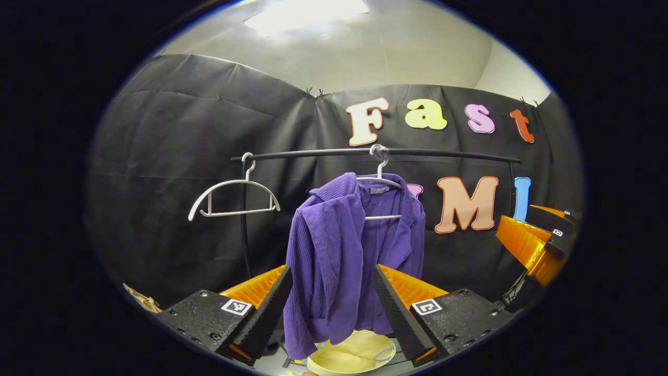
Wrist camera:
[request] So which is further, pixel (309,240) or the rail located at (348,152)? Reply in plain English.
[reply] Between pixel (309,240) and the rail located at (348,152), the object deeper in the scene is the rail located at (348,152).
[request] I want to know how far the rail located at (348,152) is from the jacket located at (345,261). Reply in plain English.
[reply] The estimated distance from the jacket located at (345,261) to the rail located at (348,152) is 10.0 inches.
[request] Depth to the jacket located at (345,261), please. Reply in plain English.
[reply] The range from the camera to the jacket located at (345,261) is 10.2 inches.
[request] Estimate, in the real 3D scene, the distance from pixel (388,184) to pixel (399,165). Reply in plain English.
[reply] Pixel (388,184) and pixel (399,165) are 16.0 inches apart.
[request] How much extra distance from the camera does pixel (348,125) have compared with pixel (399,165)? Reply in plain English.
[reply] The depth gap between pixel (399,165) and the farther pixel (348,125) is 7.0 inches.
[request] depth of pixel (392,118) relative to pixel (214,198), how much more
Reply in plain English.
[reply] Relative to the camera, pixel (392,118) is deeper than pixel (214,198) by 9.3 inches.
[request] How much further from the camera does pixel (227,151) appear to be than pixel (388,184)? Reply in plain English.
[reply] The distance from the camera to pixel (227,151) exceeds that to pixel (388,184) by 7.5 inches.
